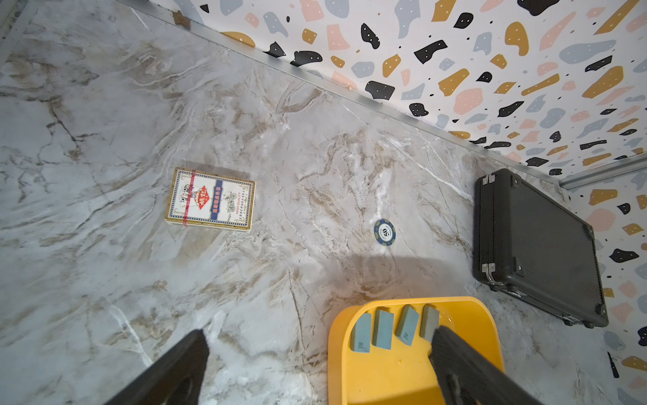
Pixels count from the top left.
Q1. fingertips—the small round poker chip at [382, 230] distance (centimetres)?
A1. 28.4 cm

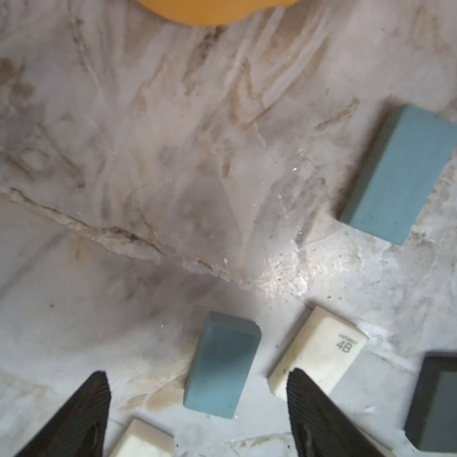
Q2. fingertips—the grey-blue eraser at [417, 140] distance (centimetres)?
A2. 11.5 cm

